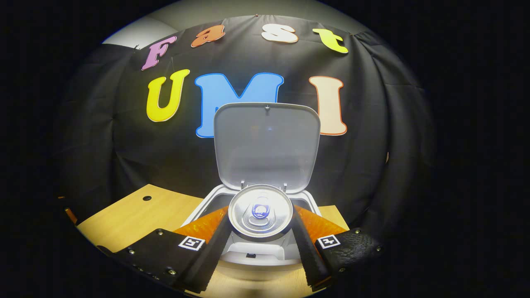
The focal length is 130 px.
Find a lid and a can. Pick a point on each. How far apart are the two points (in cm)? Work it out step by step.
Lid: pixel (266, 131), depth ~ 23.2 cm
Can: pixel (260, 207), depth ~ 11.8 cm
Offset in the image plane ~ 10.2 cm
Depth offset = 23.2 - 11.8 = 11.4 cm
Total distance = sqrt(offset in the image plane**2 + depth offset**2) = sqrt(10.2**2 + 11.4**2) = 15.3 cm
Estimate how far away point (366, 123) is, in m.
0.455
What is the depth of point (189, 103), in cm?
47.4
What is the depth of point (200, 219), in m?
0.101
